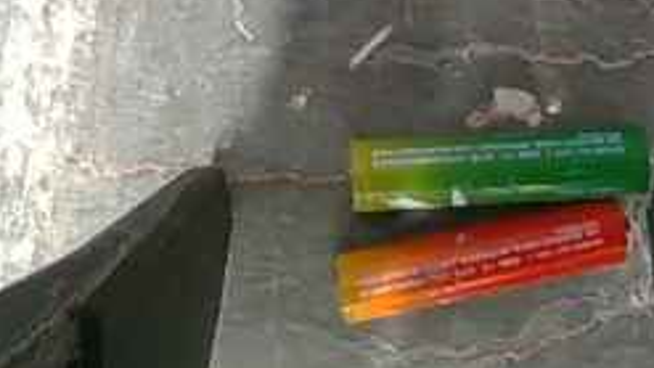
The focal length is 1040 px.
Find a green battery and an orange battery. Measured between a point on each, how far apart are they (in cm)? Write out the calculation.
Green battery: at (517, 168), depth ≈ 14.7 cm
Orange battery: at (552, 242), depth ≈ 14.9 cm
Difference across the image ≈ 1.2 cm
Depth difference = 14.9 − 14.7 = 0.2 cm
Straight-line distance = √(difference across the image² + depth difference²) = √(1.2² + 0.2²) = 1.2 cm
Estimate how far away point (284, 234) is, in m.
0.156
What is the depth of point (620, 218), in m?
0.150
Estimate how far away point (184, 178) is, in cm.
14.6
